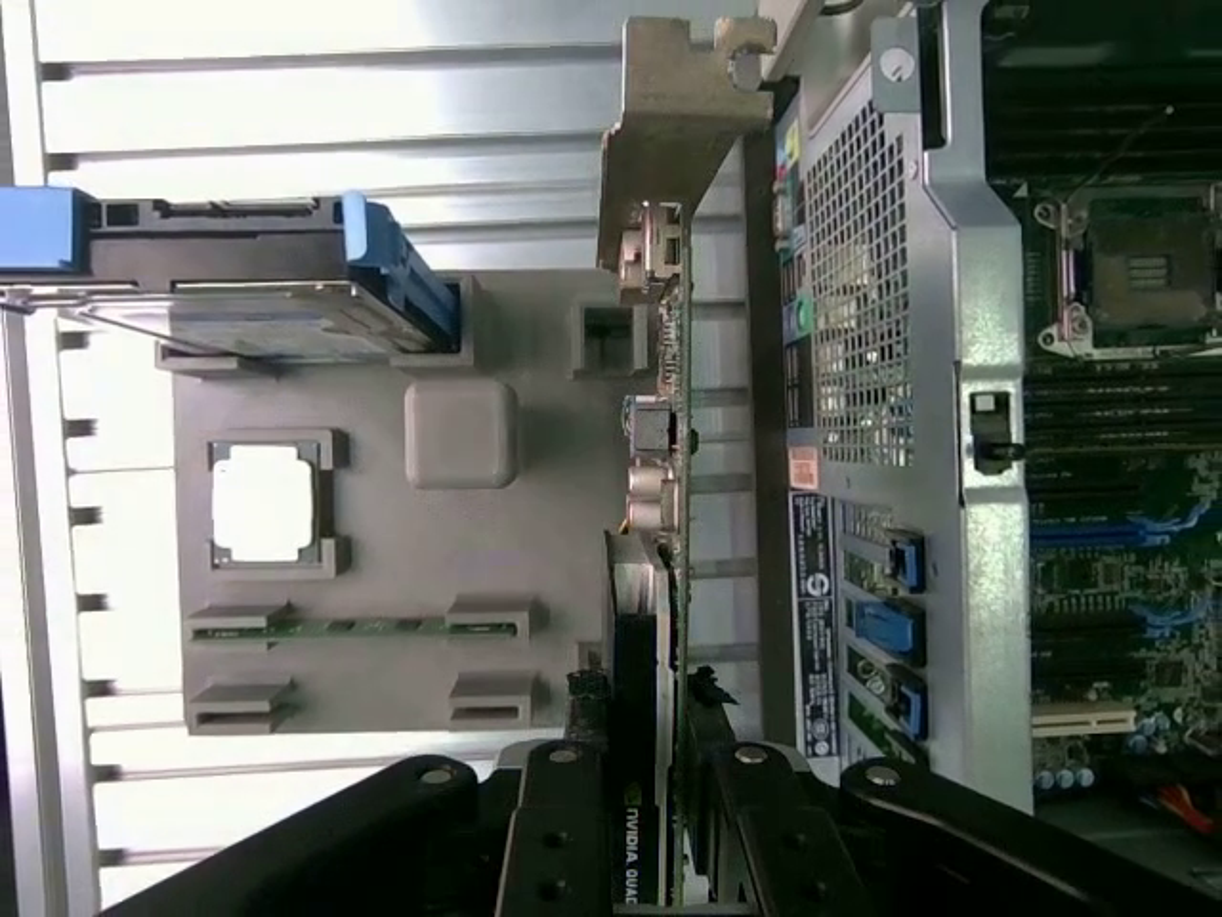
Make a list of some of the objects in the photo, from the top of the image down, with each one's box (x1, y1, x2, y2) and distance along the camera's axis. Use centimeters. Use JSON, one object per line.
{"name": "hard drive", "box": [0, 187, 460, 363], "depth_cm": 18.8}
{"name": "green RAM module", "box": [193, 617, 517, 642], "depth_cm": 32.8}

